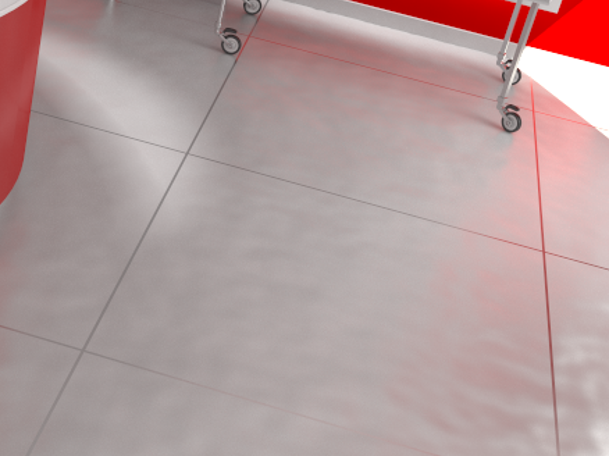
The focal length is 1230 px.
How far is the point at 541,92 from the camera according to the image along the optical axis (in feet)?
21.9

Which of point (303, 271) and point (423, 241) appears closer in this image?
point (303, 271)

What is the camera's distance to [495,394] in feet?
13.6

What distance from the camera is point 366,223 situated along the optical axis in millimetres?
4951

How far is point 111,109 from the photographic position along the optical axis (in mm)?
5301

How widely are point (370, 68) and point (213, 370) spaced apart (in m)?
2.91

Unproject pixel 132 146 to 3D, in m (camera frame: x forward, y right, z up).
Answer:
(5.04, -0.71, 0.34)

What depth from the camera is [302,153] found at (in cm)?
536

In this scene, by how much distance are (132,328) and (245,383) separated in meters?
0.41

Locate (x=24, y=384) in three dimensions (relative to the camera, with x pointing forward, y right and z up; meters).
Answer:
(3.58, -0.82, -0.46)

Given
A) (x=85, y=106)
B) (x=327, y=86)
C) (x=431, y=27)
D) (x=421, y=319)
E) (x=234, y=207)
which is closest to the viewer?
(x=421, y=319)

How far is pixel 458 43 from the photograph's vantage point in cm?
701

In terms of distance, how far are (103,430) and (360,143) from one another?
244 centimetres

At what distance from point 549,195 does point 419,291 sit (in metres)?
1.25

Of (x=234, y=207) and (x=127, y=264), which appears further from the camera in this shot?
(x=234, y=207)

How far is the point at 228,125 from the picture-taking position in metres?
5.43

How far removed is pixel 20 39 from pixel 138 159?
3.74 feet

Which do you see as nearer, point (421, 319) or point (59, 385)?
point (59, 385)

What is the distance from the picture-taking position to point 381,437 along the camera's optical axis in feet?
12.5

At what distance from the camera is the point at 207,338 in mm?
4011

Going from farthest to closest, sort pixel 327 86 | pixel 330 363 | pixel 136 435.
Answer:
pixel 327 86
pixel 330 363
pixel 136 435

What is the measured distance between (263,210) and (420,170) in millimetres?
952

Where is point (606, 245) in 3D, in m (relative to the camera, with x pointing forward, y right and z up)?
(5.28, 1.25, -0.07)
